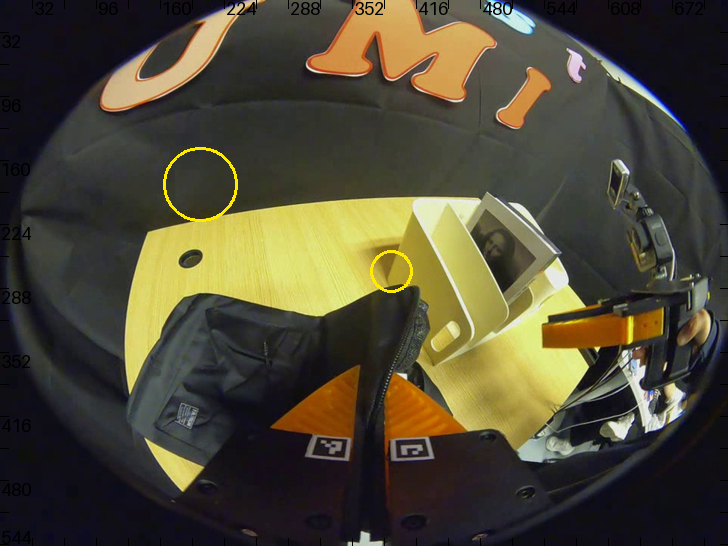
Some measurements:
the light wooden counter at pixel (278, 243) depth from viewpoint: 518 millimeters
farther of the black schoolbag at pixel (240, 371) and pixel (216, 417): the black schoolbag at pixel (240, 371)
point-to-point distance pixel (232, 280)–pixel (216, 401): 270 millimeters
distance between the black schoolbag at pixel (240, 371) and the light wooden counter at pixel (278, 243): 335 millimeters
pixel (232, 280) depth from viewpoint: 427 millimeters
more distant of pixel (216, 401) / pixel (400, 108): pixel (400, 108)
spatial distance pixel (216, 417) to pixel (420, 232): 418 millimeters
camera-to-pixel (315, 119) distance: 404 millimeters
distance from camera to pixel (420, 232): 360 millimeters
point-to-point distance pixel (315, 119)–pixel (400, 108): 196 millimeters
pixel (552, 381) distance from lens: 377 millimeters
